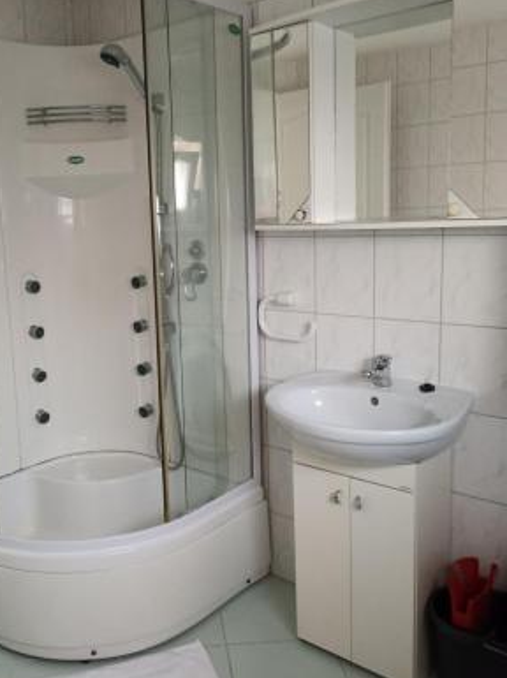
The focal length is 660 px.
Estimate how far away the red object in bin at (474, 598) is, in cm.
192.0
